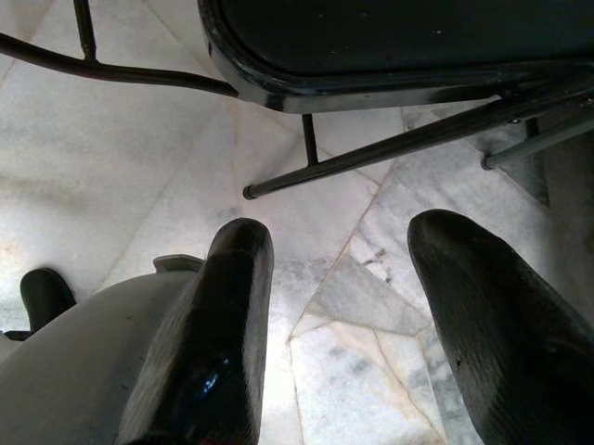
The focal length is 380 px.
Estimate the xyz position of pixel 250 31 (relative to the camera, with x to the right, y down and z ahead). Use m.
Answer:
(-0.032, -0.125, 0.249)

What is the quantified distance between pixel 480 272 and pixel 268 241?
48mm

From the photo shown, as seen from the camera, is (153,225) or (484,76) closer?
(484,76)

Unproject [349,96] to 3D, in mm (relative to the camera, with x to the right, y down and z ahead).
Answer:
(36, -86, 265)

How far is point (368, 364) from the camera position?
2.142 ft

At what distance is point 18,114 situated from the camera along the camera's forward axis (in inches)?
24.17

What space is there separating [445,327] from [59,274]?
686 millimetres

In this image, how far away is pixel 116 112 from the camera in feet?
2.04

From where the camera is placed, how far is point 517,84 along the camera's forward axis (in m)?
0.29

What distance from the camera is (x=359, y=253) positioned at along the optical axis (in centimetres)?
65.1

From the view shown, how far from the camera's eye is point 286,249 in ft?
2.11

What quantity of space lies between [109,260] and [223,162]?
250 mm

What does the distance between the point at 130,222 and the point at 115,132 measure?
15.5cm

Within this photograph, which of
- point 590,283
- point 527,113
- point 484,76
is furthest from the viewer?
point 590,283

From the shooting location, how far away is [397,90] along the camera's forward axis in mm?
264

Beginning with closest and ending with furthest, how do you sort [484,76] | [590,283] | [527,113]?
[484,76] < [527,113] < [590,283]

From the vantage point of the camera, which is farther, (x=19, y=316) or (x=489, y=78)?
(x=19, y=316)

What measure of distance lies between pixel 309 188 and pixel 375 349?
30.6 centimetres

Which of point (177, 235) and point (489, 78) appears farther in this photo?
point (177, 235)

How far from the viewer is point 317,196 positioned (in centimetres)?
64.7

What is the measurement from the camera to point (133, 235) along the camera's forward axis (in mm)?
623

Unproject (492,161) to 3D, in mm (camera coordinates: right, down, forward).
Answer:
(346, -100, 664)

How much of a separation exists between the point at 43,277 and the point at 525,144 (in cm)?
77.3
